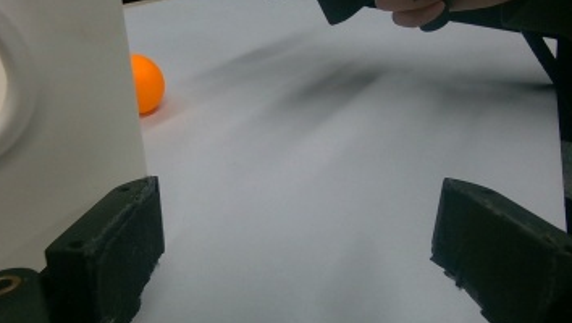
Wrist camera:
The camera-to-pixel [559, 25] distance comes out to 0.29 meters.
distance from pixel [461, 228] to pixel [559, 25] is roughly 0.29 meters
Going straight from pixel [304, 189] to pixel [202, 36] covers 0.27 meters.
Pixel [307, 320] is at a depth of 0.14 meters.
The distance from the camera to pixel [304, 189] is 0.20 meters.
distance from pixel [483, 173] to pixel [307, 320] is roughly 0.16 meters
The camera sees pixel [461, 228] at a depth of 0.09 meters.
